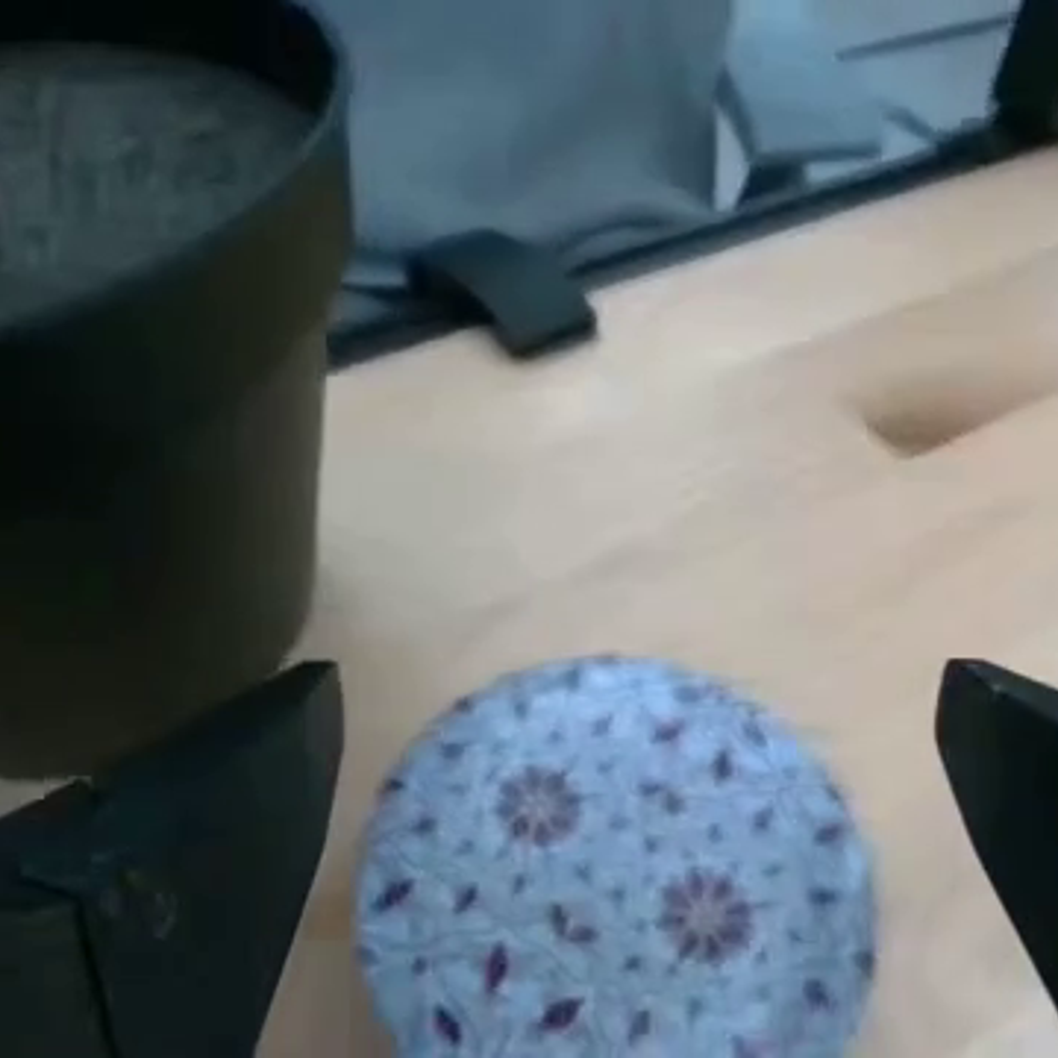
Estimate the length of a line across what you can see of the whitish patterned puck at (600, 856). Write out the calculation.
Real size ~ 6.6 cm
Endpoints: (365, 856), (868, 856)
Apparent size = 868 - 365 = 503 px
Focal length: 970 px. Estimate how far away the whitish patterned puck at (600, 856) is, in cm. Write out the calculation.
Depth = focal length * real size / apparent size = 970 * 6.6 / 503 = 12.7 cm
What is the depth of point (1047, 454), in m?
0.235
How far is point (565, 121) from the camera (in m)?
0.306
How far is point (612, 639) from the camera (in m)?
0.196
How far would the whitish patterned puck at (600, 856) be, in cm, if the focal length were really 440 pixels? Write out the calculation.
Depth = focal length * real size / apparent size = 440 * 6.6 / 503 = 5.8 cm
